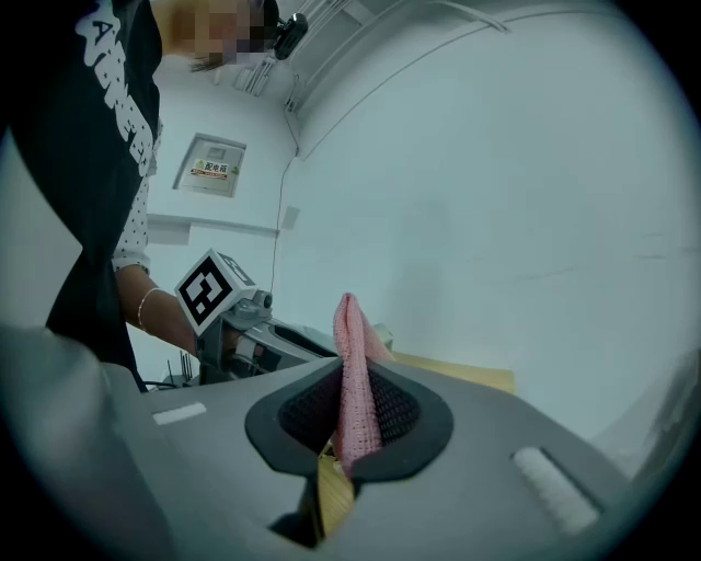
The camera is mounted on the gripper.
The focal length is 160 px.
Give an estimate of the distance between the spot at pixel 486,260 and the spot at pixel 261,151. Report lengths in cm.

~175.4cm.

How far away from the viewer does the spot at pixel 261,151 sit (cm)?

~114.9cm.

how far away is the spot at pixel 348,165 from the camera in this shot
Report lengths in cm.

~80.7cm.

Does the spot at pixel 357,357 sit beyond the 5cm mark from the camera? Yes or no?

Yes.

